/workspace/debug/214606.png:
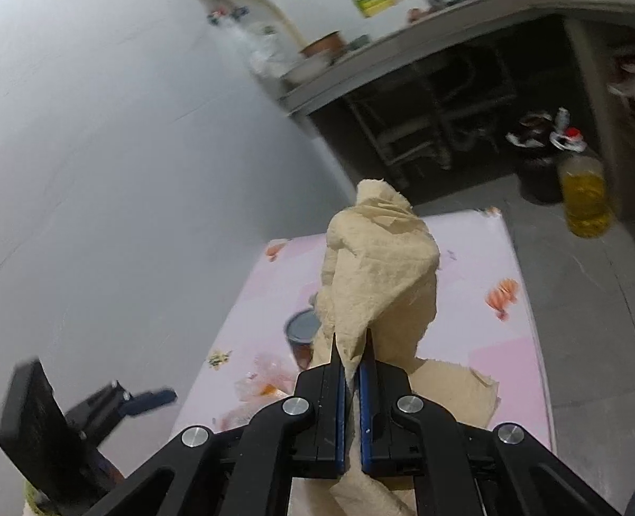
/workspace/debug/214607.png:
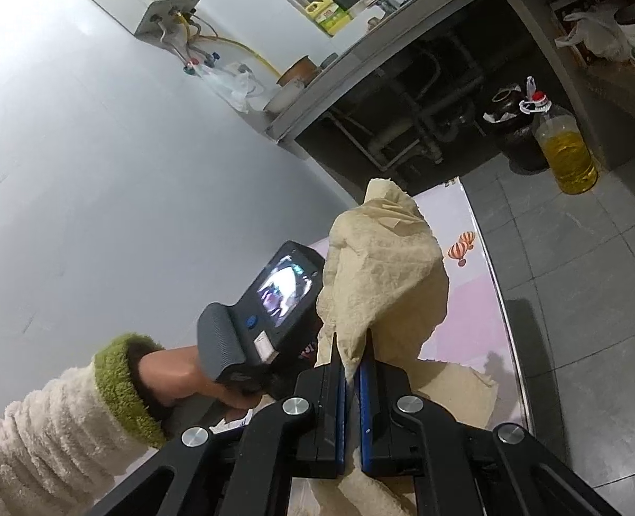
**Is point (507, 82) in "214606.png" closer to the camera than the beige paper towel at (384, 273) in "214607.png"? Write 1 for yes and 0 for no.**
0

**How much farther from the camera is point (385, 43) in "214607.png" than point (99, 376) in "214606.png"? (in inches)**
17.6 in

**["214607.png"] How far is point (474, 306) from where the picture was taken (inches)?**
11.7 in

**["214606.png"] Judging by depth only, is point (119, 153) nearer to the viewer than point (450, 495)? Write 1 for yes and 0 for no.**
0

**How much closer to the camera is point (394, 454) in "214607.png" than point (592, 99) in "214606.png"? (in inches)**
20.6 in

